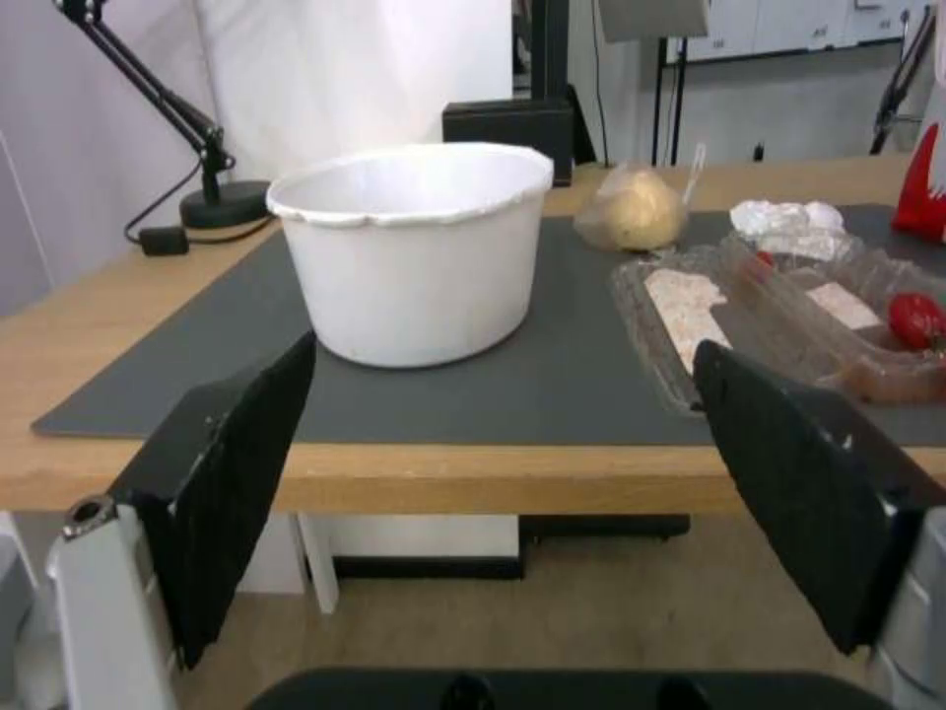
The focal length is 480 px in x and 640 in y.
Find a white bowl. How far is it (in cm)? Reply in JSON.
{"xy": [412, 240], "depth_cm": 28.3}
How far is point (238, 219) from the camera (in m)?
0.62
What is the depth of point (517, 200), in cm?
30.5
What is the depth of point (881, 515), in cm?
7.0
